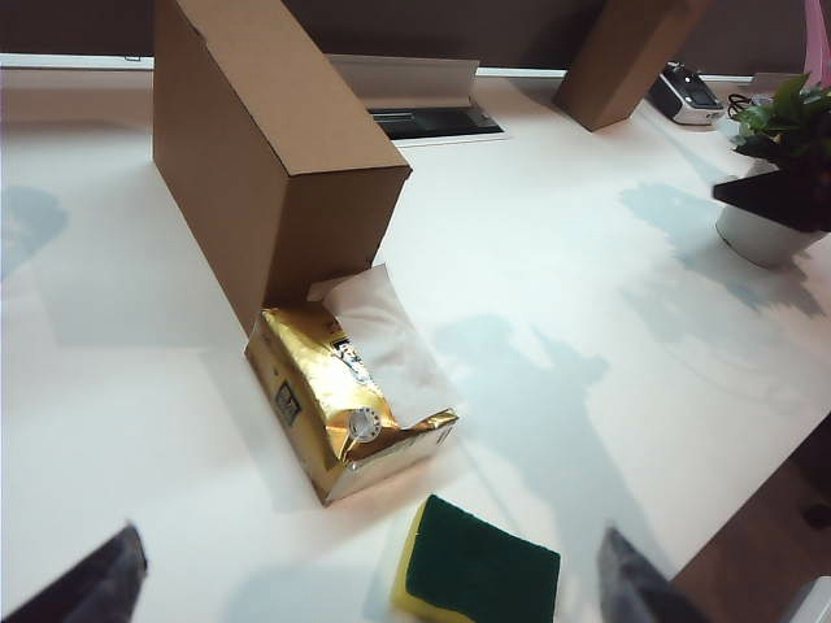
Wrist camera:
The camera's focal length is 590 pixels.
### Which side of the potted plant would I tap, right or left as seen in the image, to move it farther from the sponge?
left

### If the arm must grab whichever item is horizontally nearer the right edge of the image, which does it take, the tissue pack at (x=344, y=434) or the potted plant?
the potted plant

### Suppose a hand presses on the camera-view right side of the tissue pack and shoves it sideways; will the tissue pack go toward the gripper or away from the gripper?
away from the gripper

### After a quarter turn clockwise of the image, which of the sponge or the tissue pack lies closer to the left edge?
the sponge

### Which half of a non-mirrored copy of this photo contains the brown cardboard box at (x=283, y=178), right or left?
left

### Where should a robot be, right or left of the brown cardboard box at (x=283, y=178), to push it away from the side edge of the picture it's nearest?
left

